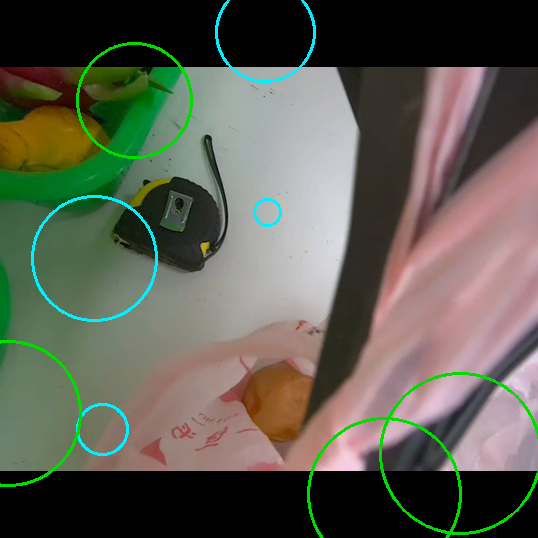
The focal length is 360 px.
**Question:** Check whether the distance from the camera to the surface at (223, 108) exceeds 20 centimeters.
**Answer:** Yes.

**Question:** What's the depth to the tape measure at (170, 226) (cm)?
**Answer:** 33.1

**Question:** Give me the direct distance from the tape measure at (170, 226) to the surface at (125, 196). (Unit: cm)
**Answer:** 6.5

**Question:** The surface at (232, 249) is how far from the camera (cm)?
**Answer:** 36.6

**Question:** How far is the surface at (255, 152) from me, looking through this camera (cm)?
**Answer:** 40.5

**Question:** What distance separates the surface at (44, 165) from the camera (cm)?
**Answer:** 29.6

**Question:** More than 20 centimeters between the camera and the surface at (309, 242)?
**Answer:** Yes.

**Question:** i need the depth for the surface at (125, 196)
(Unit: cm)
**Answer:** 36.9

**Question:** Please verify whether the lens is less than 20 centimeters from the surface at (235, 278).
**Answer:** No.

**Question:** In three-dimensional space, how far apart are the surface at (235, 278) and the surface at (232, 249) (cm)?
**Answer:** 2.8

